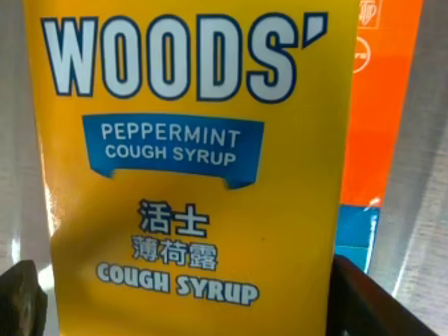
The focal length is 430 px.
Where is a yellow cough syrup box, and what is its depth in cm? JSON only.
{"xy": [194, 35], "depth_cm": 6.9}
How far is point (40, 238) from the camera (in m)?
0.20
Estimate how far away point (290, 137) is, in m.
0.07
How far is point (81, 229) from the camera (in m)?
0.08
